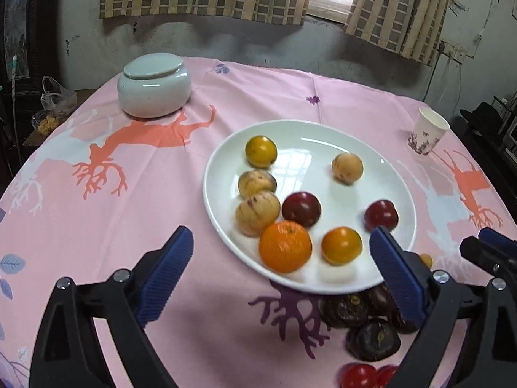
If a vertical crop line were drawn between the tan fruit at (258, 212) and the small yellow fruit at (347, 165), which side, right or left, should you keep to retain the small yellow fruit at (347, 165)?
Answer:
right
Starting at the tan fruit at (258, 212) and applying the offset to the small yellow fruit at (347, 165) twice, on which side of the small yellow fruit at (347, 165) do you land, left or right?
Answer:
right
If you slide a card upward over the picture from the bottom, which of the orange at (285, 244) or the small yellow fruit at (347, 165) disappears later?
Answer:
the small yellow fruit
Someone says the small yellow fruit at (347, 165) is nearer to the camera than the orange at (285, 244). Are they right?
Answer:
no
